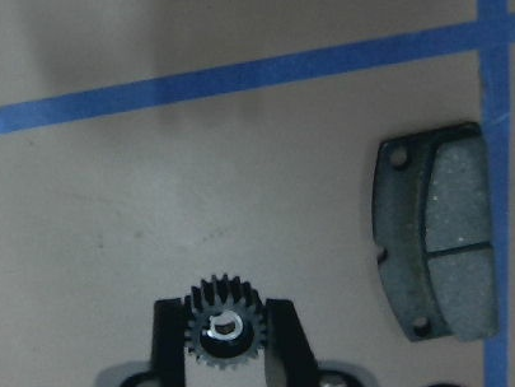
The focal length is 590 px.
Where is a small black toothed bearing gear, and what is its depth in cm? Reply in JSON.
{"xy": [226, 331], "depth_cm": 15.0}
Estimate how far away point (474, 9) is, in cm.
19.4
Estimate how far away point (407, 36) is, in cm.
19.7
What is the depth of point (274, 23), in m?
0.195
